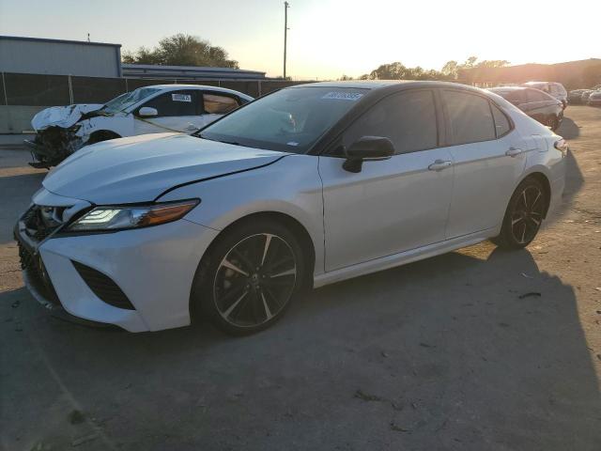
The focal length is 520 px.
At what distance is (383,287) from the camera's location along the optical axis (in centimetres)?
420

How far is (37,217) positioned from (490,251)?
405 cm

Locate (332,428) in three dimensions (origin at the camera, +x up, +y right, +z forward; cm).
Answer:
(-96, 15, 243)

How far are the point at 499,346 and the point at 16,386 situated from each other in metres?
2.80

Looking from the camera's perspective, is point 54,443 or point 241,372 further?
point 241,372

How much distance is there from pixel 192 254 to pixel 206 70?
4696 centimetres

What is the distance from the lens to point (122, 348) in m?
3.13

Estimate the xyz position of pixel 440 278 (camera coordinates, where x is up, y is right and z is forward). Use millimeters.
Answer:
(-453, 1200, 4414)

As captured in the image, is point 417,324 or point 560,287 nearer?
point 417,324

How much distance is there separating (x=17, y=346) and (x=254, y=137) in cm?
207

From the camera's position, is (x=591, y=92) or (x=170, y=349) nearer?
(x=170, y=349)

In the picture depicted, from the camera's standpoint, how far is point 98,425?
2.42 meters

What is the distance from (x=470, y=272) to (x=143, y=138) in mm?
3023

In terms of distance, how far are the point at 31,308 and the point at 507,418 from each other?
3.08 meters

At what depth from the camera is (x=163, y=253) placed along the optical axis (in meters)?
2.77

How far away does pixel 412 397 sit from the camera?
8.87 feet

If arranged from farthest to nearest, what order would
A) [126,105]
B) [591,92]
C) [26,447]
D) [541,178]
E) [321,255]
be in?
[591,92] > [126,105] > [541,178] > [321,255] > [26,447]

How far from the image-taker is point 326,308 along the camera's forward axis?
3.75m

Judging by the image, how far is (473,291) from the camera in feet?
13.6

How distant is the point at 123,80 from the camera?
19.3 metres

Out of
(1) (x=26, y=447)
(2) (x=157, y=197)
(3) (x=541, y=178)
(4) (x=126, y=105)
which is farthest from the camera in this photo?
(4) (x=126, y=105)

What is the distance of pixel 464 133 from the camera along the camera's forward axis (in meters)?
4.32

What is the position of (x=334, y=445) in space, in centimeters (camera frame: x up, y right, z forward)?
(-99, 15, 232)
